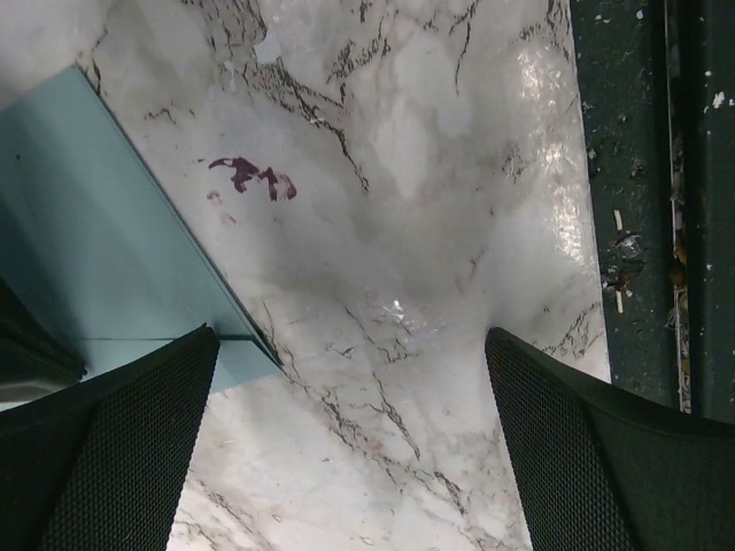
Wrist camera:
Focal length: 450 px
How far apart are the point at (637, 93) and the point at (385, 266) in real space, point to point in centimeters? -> 8.8
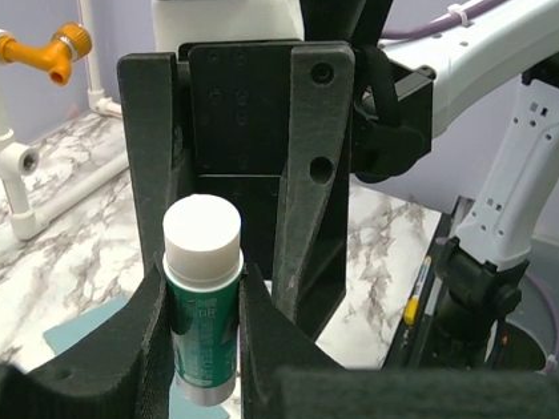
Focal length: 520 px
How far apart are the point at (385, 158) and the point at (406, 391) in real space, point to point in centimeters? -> 29.3
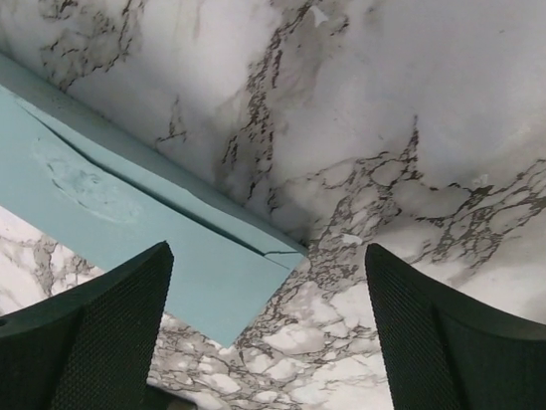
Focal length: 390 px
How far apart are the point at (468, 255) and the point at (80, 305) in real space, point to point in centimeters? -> 13.1
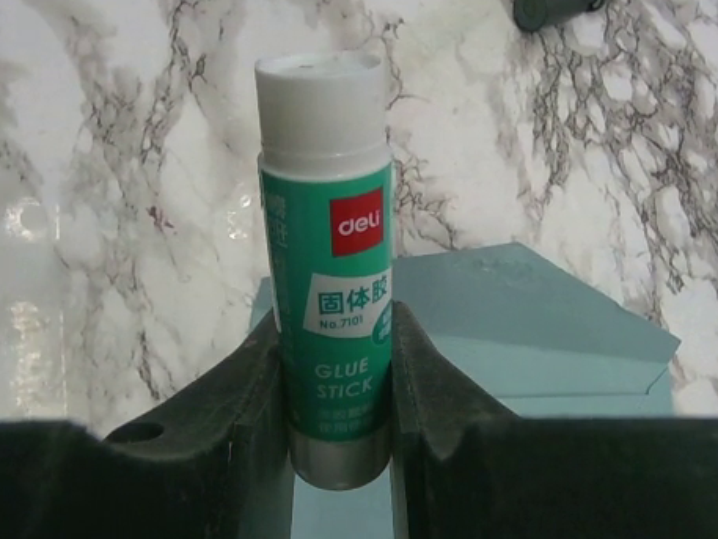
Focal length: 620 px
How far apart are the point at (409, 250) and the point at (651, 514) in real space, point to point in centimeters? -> 28.7
